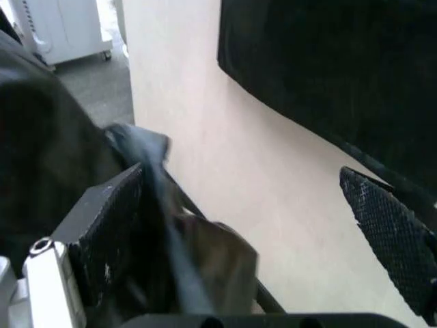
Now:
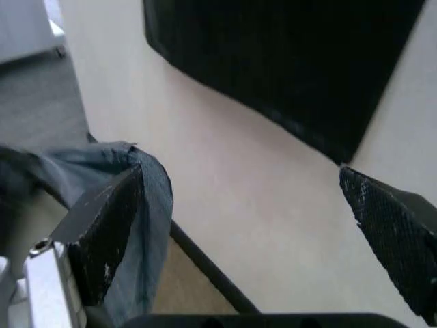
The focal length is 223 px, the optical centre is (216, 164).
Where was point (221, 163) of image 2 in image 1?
[276, 179]
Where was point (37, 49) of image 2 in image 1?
[88, 52]
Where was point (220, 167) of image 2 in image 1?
[275, 183]
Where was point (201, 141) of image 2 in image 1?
[257, 156]
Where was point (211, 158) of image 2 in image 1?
[266, 173]
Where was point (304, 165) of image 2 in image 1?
hidden
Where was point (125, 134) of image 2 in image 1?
[174, 140]
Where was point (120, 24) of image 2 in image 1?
[186, 43]
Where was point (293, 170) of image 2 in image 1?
hidden
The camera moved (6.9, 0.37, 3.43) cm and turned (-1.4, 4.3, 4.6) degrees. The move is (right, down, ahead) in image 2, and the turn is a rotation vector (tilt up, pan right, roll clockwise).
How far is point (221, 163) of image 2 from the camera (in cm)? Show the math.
Match in image 1: (276, 179)
Lens distortion: small
Without the rotation = (276, 179) rotated by (1.4, -4.3, -4.6) degrees = (259, 169)
Disparity in x = 259 - 221 = 38 px
Pixels from centre = 259 - 216 = 43 px
Depth = (focal length * move right - pixels from centre * move ahead) / disparity = (223 * 6.9 - 43 * 3.43) / 38 = (1538.7 - 147.49) / 38 = 1391.21 / 38 = 36.6 cm
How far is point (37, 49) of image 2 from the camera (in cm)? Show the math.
Match in image 1: (88, 52)
Lens distortion: small, but non-square pixels can throw off triangulation
Depth: about 105.0 cm
